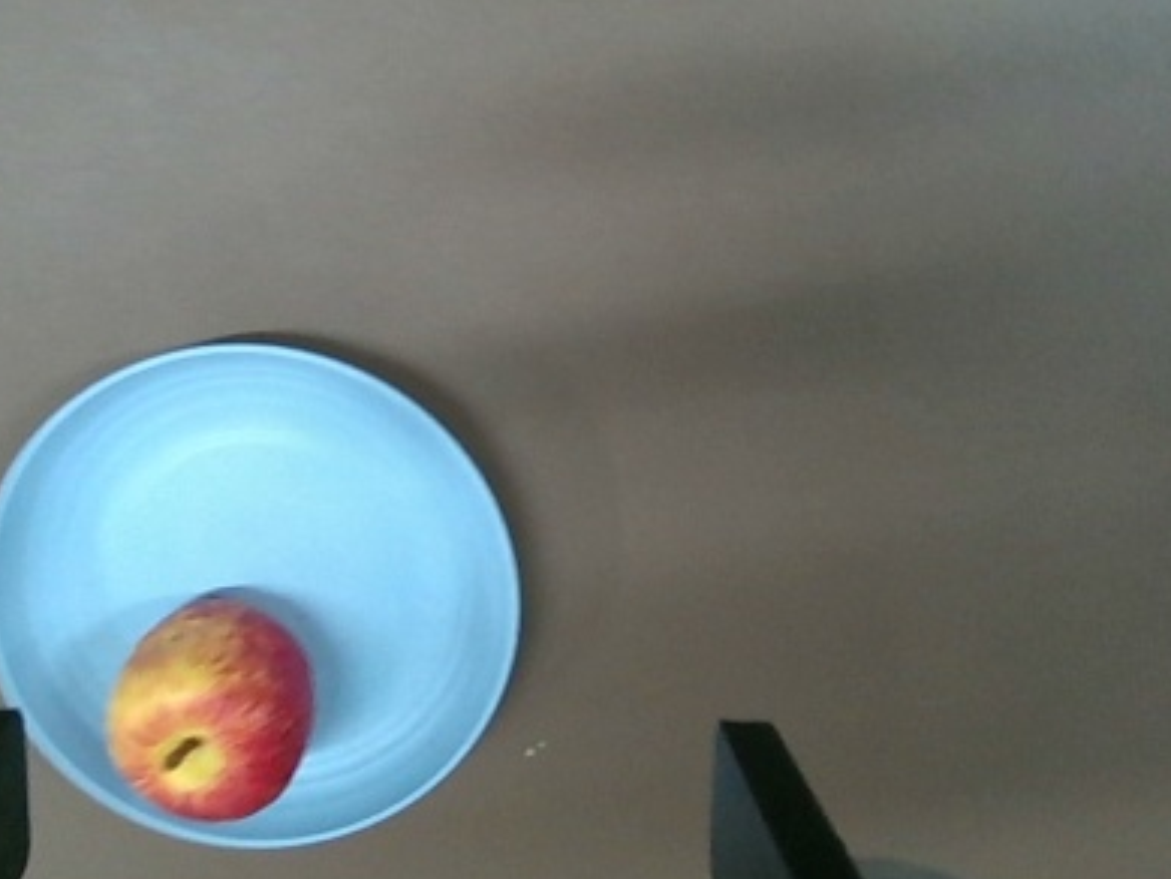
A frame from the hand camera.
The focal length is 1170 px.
Estimate depth: the apple. I need it in inches.
=> 16in
Not the length, the width: how wide is the apple in inches?
=> 3in
